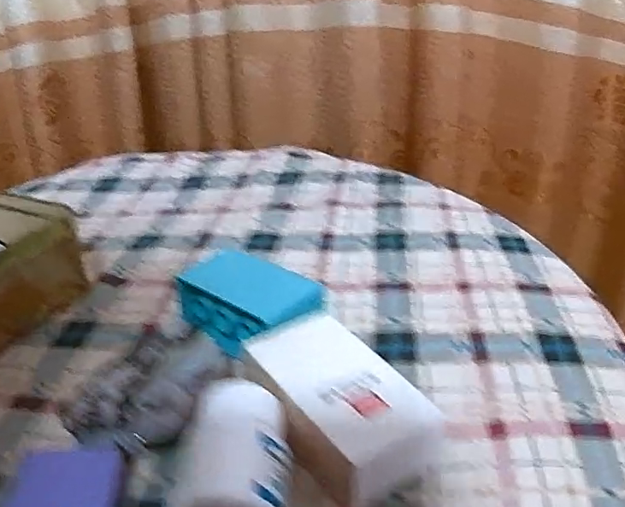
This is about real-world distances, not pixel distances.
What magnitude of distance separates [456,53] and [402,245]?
0.373 meters

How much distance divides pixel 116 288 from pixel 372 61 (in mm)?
413

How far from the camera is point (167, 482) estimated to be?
169 mm

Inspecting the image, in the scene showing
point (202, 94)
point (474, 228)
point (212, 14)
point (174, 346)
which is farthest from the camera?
point (202, 94)

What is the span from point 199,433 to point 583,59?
68.9 cm

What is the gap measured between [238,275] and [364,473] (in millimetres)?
121

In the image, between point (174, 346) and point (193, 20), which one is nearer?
point (174, 346)

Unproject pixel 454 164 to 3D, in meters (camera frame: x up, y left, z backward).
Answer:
(0.121, -0.181, -0.657)

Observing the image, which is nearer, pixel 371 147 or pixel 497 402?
pixel 497 402

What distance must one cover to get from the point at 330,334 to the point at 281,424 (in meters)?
0.049

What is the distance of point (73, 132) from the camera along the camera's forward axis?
2.324ft

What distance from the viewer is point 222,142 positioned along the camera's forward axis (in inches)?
26.55

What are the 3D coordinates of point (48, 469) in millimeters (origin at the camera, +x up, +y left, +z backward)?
(-71, 90, -151)

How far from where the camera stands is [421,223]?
355 mm

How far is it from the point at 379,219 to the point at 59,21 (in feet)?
1.901

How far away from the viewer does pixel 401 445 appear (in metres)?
0.156

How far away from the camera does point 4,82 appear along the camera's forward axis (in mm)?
725

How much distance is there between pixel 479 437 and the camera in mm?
184

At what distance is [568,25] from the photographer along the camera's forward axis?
22.66 inches

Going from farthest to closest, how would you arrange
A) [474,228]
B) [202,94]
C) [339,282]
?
[202,94] → [474,228] → [339,282]

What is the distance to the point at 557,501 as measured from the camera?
15.3cm

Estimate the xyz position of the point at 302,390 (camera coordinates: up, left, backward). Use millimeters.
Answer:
(-48, 3, -179)

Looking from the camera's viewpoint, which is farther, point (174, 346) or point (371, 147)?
point (371, 147)
